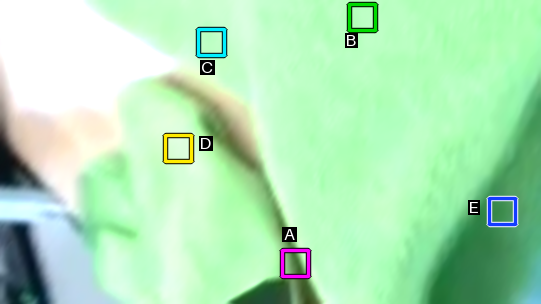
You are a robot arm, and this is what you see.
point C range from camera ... 291mm
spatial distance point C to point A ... 102mm
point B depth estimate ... 138mm
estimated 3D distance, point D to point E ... 229mm
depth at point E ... 114mm
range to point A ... 305mm
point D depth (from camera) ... 327mm
